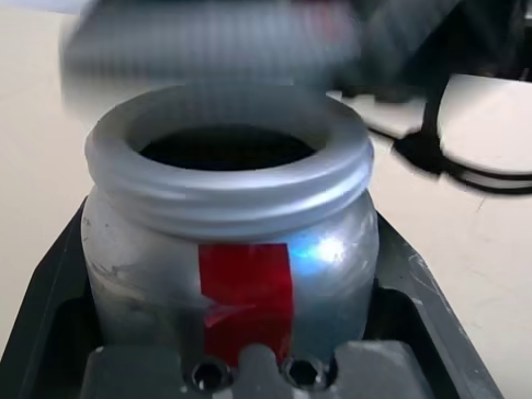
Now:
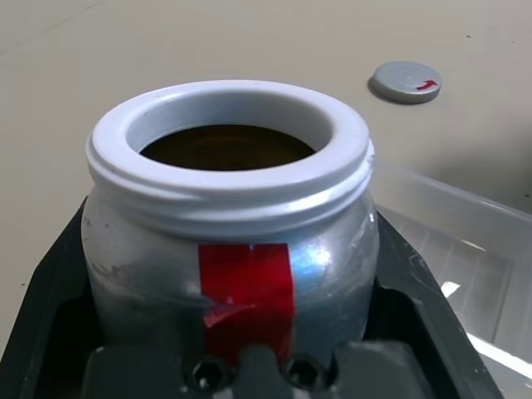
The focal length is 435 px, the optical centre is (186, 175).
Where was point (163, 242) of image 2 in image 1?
moved
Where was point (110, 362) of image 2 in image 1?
on the gripper
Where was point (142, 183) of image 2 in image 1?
moved
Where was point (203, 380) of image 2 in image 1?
on the gripper
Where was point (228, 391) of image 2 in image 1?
on the gripper
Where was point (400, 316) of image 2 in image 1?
on the gripper
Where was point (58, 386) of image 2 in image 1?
on the gripper
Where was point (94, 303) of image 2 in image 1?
on the gripper
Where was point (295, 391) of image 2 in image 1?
on the gripper
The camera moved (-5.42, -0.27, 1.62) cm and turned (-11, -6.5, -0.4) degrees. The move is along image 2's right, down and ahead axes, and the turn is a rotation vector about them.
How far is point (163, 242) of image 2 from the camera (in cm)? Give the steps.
Same point in image 1: it moved, so can't triangulate
Depth ≈ 7.3 cm
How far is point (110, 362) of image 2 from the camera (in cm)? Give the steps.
Same point in image 1: it moves with the camera, so can't triangulate
Depth ≈ 6.3 cm
